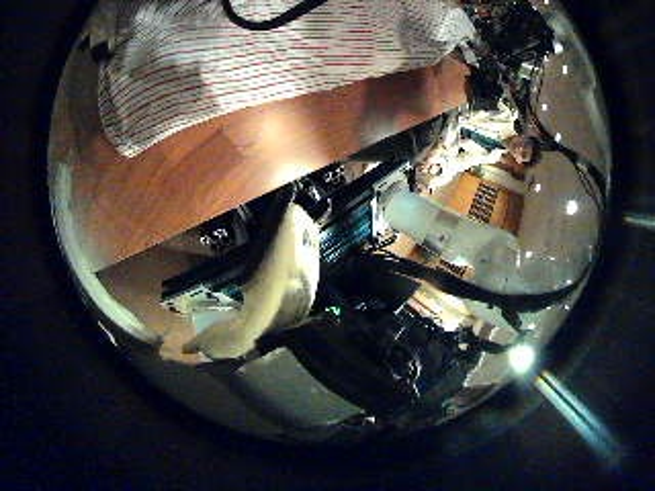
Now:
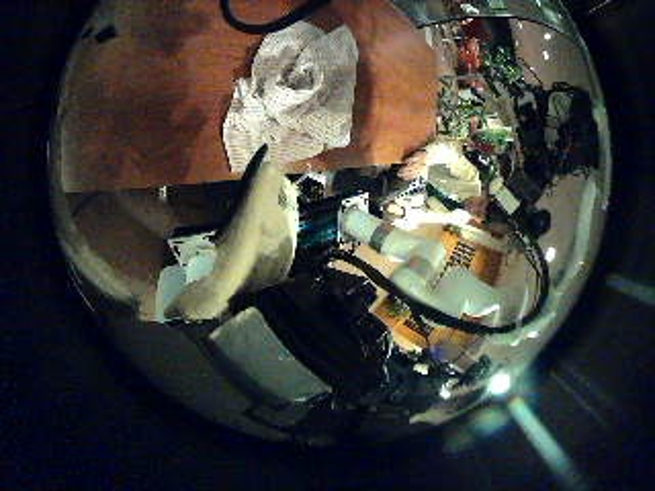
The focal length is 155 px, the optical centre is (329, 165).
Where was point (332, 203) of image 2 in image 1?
[364, 193]
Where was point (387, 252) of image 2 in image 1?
[452, 255]
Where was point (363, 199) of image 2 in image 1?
[402, 173]
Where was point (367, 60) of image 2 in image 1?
out of view
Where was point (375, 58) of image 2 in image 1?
out of view
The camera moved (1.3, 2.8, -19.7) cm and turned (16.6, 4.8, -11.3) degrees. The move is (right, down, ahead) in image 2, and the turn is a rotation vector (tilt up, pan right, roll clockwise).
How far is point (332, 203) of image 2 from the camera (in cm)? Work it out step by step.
Match in image 1: (364, 193)
Lens distortion: small
Without the rotation = (364, 193) rotated by (-16.6, -4.8, 11.3) degrees = (342, 248)
Disparity in y = 248 - 203 = 45 px
Pixels from centre = 248 - 165 = 83 px
Depth = (focal length × move down - pixels from centre × move ahead) / disparity = (155 × 2.8 - 83 × (-19.7)) / 45 = (434 - (-1635.1)) / 45 = 2069.1 / 45 = 46.0 cm
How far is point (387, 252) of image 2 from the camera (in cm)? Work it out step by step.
Match in image 1: (452, 255)
Lens distortion: too large to triangulate
Depth by eye ≈ 35.9 cm
